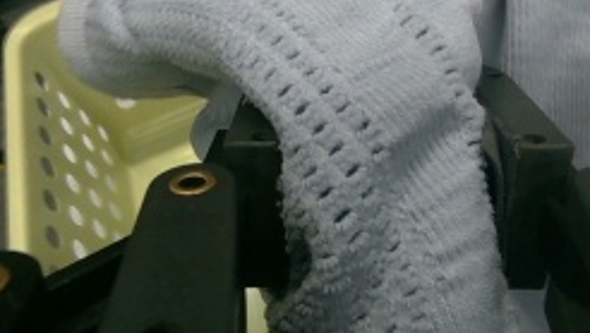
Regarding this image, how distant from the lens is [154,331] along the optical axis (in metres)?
0.054

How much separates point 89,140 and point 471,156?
0.693ft

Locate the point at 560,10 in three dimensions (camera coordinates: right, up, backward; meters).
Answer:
(0.050, 0.030, -0.093)

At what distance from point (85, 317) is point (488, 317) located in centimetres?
5.6

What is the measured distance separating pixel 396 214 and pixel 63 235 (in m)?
0.157

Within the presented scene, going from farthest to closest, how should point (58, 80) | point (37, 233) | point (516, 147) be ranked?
point (58, 80), point (37, 233), point (516, 147)

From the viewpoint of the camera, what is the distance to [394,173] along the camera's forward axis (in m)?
0.079

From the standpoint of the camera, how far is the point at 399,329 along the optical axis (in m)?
0.082

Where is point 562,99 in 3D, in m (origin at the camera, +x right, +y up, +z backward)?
(0.053, 0.013, -0.098)

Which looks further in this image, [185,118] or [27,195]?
[185,118]

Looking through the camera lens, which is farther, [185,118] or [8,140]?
[185,118]

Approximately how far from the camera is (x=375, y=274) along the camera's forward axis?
81 millimetres

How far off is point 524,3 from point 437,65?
1.14 inches

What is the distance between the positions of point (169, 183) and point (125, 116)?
8.01 inches

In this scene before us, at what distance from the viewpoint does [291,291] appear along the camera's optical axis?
0.085 metres

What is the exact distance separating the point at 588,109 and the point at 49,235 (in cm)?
17.5

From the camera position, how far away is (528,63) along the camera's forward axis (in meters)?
0.098

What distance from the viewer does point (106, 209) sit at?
0.786 feet

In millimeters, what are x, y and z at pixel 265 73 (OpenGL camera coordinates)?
(-4, 15, -80)

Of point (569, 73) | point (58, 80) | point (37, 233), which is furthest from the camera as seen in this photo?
point (58, 80)

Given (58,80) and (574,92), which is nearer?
(574,92)

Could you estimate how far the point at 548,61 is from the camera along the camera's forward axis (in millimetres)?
97

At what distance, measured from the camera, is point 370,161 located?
77 mm
